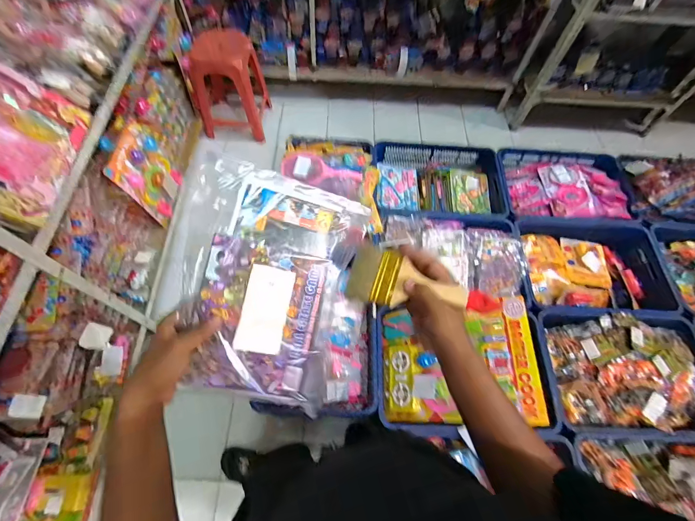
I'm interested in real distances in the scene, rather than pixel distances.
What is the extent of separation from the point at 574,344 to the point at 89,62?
197.4 cm

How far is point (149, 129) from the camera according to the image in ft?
4.838

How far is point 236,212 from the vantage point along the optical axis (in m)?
0.449

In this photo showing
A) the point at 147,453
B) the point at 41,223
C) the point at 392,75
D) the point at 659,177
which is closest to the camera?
the point at 147,453

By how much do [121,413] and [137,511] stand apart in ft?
0.322

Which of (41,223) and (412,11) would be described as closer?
(41,223)

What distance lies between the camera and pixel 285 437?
1.324 m

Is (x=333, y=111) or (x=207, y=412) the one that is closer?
(x=207, y=412)

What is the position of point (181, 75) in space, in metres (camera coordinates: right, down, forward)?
(-0.854, -0.956, 1.711)

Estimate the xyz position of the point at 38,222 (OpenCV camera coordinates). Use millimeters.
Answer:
(-799, -99, 860)

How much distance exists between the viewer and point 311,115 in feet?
7.142

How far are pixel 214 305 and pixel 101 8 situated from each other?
1442 millimetres

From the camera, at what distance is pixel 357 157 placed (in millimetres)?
1538

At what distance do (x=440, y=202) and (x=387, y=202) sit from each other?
11.10 inches

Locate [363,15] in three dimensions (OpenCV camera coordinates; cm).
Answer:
(8.9, -136.5, 185.3)

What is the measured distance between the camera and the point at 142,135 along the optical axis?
140.5 cm

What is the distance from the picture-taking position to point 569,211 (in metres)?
1.505

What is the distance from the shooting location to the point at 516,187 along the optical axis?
156.9 cm

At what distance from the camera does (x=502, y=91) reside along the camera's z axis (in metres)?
2.151

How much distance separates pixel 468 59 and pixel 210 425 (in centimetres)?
240.9

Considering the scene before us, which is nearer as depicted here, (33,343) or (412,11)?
(33,343)

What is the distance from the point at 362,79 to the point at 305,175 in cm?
103.4

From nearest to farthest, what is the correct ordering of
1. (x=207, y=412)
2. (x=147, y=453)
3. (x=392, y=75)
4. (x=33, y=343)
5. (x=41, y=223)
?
(x=147, y=453) < (x=41, y=223) < (x=33, y=343) < (x=207, y=412) < (x=392, y=75)
